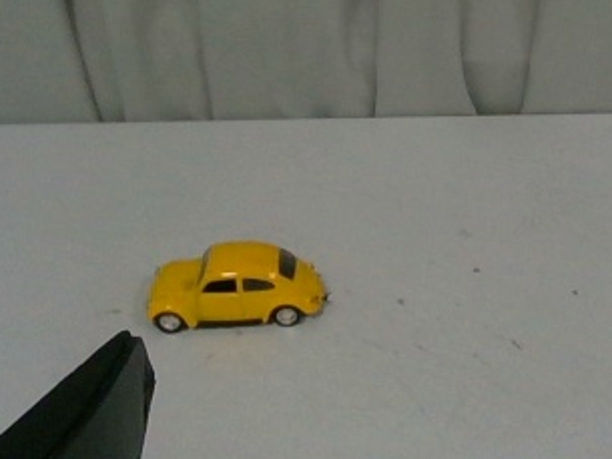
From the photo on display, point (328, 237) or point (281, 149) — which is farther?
point (281, 149)

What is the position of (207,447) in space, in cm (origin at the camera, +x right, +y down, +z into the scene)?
(-4.8, 10.8, 41.3)

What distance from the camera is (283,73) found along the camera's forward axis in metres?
0.64

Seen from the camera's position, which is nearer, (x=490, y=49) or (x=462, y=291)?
(x=462, y=291)

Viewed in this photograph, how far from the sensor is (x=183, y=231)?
22.40 inches

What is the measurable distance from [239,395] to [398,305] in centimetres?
11.1

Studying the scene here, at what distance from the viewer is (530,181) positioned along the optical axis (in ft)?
1.96

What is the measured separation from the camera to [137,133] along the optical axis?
685 millimetres

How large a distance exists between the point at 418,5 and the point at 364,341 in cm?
26.7

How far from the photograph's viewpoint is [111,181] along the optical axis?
628 millimetres

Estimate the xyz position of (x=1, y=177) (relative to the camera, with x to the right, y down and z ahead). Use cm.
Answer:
(-23.7, -4.2, 64.2)

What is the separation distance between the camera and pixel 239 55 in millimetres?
627

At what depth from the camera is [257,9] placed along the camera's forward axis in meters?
0.60

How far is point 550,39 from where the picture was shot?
60.3 cm

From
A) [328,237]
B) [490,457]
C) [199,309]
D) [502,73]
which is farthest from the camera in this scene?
[502,73]

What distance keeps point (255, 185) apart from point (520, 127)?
0.761 ft

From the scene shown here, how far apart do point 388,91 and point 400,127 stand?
0.04 meters

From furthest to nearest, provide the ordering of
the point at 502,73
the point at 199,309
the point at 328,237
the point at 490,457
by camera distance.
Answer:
the point at 502,73 > the point at 328,237 > the point at 199,309 > the point at 490,457

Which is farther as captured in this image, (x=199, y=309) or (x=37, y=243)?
(x=37, y=243)

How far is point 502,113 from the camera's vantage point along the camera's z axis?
26.31 inches

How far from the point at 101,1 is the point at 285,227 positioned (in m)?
0.23

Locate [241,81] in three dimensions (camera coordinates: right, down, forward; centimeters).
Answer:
(-5.1, -12.0, 64.3)

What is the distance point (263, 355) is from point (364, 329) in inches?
2.35
